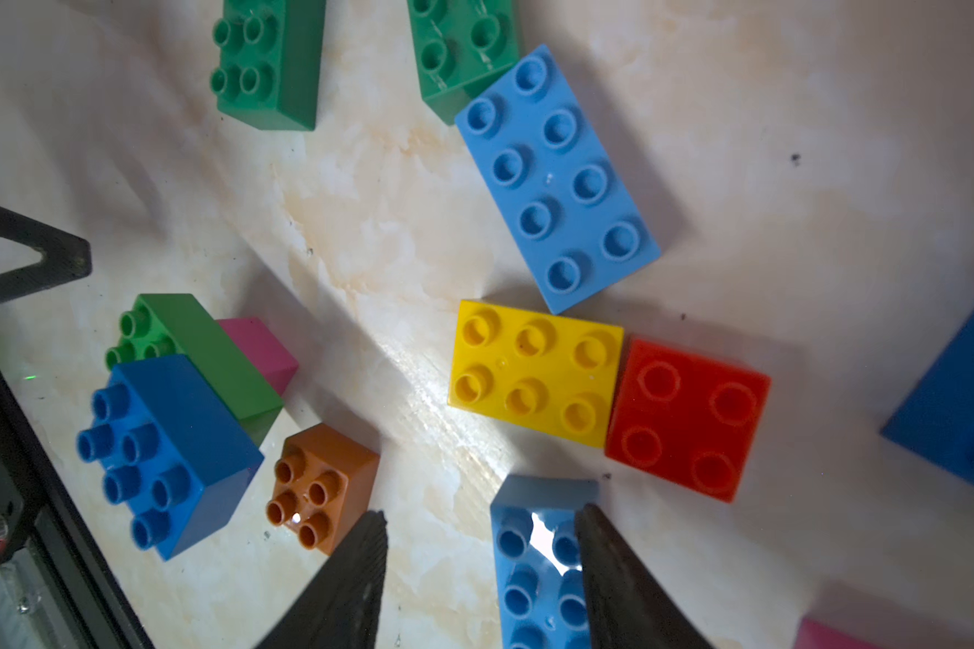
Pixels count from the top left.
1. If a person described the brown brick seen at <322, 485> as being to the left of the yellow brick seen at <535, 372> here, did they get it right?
Yes
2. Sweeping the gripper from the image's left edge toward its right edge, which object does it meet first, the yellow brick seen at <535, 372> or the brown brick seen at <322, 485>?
The brown brick
